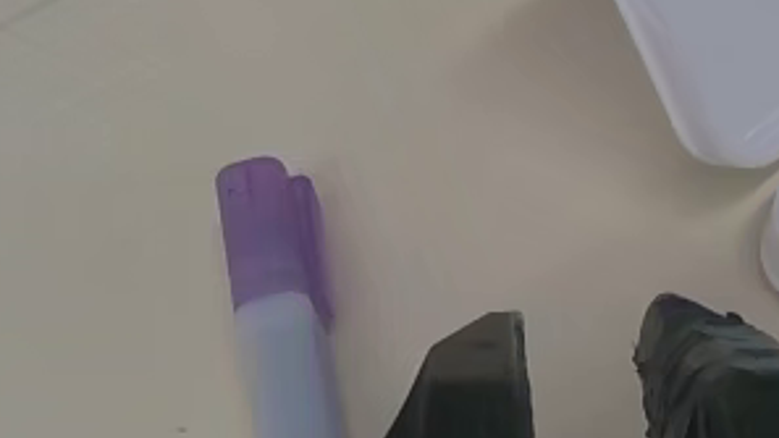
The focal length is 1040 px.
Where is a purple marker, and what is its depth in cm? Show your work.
Position in the image: (268, 208)
Opposite edges: (247, 380), (330, 369)
Apparent size = sqrt((330 - 247)^2 + (380 - 369)^2) = 84 px
Physical size: about 1.6 cm
Depth = focal length * physical size / apparent size = 1040 * 1.6 / 84 = 19.8 cm
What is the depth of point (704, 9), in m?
0.205
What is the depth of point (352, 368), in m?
0.225
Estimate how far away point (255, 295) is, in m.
0.204
